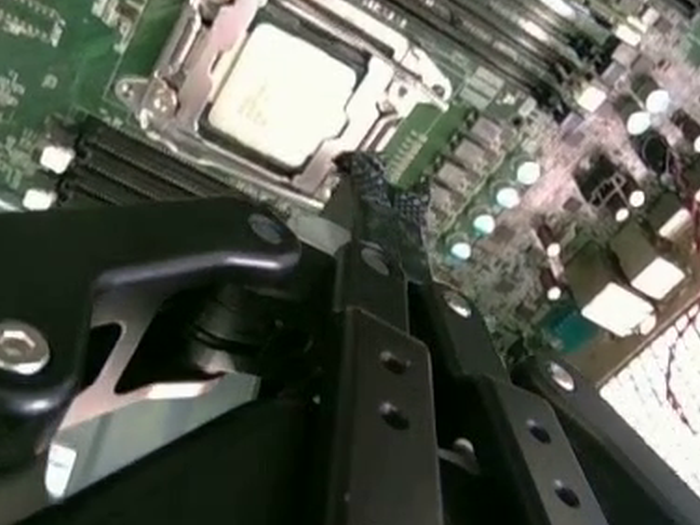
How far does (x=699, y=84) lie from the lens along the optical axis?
263mm

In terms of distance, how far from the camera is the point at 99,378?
3.65 inches

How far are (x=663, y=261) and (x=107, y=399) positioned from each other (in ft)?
0.758

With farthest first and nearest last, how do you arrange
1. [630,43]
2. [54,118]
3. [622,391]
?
[622,391] → [54,118] → [630,43]

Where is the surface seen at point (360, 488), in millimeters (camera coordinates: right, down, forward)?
(1, 21, 69)

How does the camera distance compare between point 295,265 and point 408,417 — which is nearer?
point 408,417

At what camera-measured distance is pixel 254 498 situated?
73 millimetres

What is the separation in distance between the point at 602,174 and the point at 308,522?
0.241 metres

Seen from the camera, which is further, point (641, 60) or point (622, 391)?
point (622, 391)

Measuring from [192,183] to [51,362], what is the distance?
0.215 meters

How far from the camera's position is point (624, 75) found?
0.848 feet

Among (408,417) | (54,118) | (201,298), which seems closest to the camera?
(408,417)

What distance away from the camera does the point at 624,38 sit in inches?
9.55

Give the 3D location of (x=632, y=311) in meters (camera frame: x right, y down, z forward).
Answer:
(0.106, 0.019, 0.284)

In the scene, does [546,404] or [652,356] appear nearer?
[546,404]

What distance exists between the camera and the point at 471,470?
3.59 inches

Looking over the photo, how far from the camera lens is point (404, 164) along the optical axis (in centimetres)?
27.8

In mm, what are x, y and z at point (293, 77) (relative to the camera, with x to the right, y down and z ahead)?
(-19, -62, 249)

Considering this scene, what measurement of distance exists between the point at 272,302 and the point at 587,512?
5.1 centimetres

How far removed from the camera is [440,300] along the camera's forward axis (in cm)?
12.3

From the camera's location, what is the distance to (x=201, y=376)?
106 millimetres

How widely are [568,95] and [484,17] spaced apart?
0.125ft

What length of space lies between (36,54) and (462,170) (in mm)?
156
